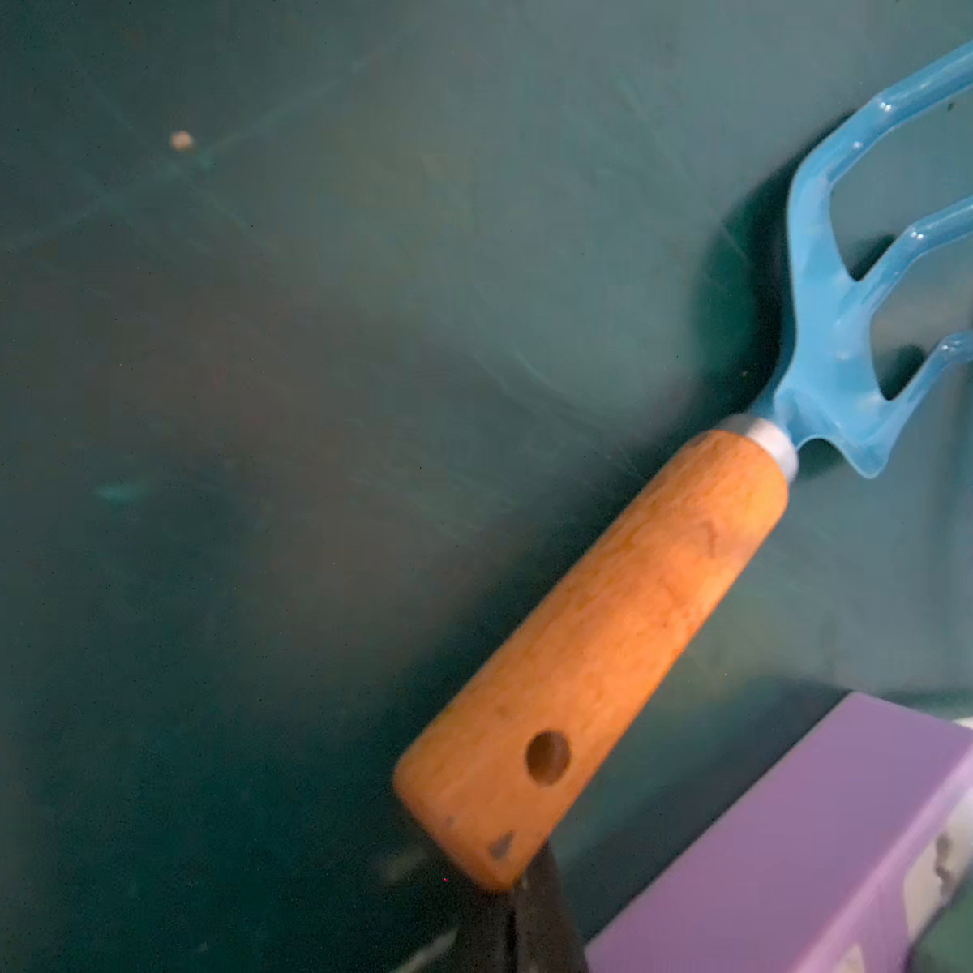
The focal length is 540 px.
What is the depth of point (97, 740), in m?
0.067
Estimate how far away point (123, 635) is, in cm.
6.7
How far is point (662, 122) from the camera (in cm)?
10.2
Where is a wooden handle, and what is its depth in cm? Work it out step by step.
Pixel: (495, 772)
Edges: (439, 844), (747, 438)
Apparent size = sqrt((747 - 439)^2 + (844 - 438)^2) = 510 px
Physical size ≈ 7.5 cm
Distance from the camera = focal length * physical size / apparent size = 540 * 7.5 / 510 = 7.9 cm
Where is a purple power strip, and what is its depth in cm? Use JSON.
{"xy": [809, 886], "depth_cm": 10.0}
